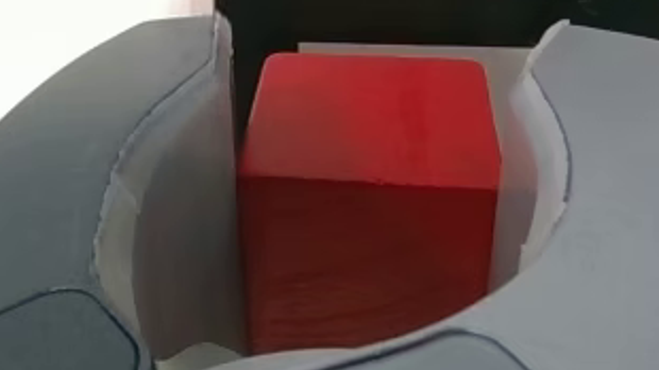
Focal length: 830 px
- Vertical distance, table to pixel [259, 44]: 0.000 m.
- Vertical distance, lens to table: 0.172 m.
